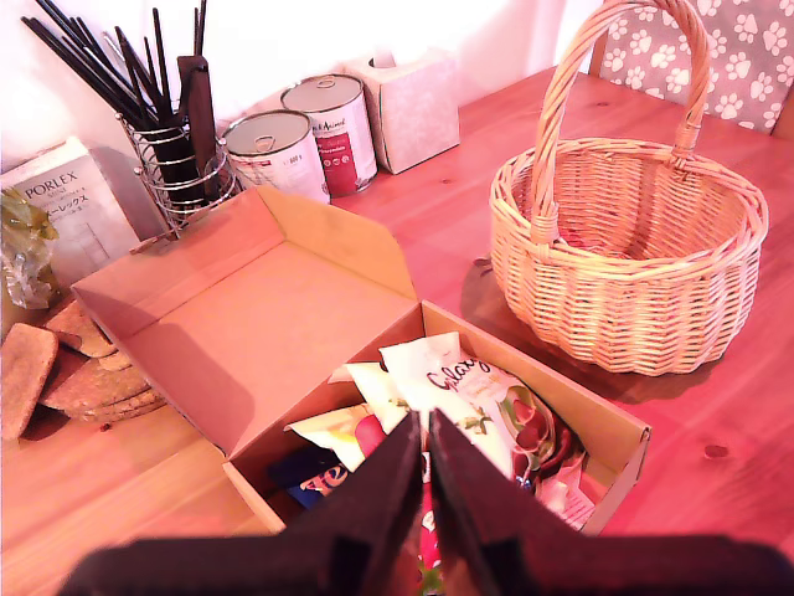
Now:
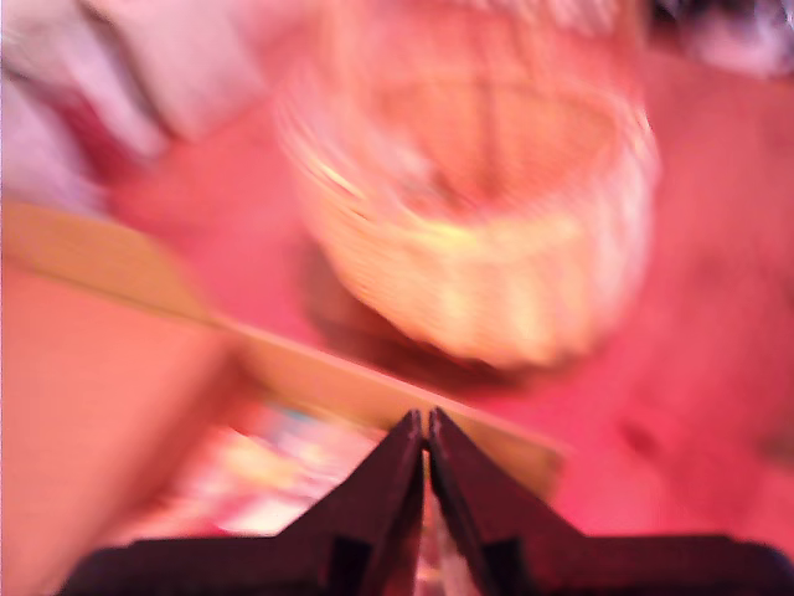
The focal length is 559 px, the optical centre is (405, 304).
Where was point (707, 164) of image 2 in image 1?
out of view
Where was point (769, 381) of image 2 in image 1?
out of view
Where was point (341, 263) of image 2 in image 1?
[500, 273]
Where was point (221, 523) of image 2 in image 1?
hidden
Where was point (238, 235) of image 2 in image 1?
[420, 246]
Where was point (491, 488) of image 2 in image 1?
on the gripper
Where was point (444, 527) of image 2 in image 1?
on the gripper
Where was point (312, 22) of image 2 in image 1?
[503, 92]
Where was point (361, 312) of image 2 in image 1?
[507, 315]
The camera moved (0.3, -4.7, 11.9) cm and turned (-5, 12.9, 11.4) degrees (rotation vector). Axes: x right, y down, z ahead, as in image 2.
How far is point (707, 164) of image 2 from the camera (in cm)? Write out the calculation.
In image 1: out of view, so can't triangulate
Depth by eye: about 47.5 cm
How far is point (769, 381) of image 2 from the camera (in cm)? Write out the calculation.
In image 1: out of view, so can't triangulate
Depth by eye: about 34.5 cm
